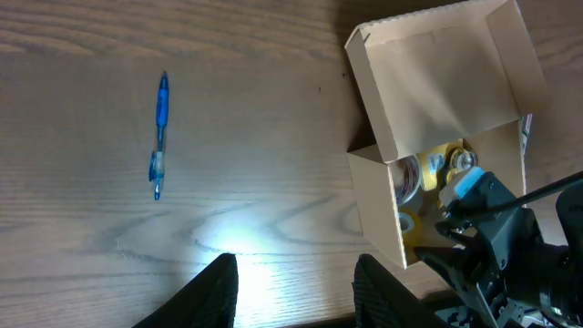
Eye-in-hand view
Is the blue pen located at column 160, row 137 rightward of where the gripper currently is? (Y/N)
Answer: N.
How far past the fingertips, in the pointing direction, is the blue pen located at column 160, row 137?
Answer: Roughly 9.8in.
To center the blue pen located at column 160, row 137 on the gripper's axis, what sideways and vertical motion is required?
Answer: Left by 6.0in; down by 1.9in.
